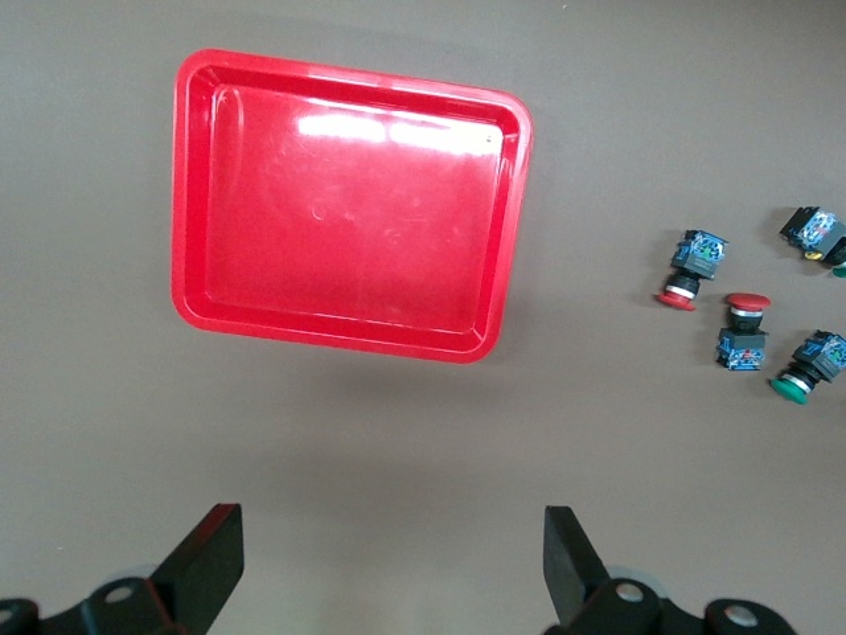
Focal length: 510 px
Along the gripper's own axes, the red tray at (344, 211) is offset from the fingertips by 2.9 inches to the left, 5.7 inches up and 14.5 inches forward.
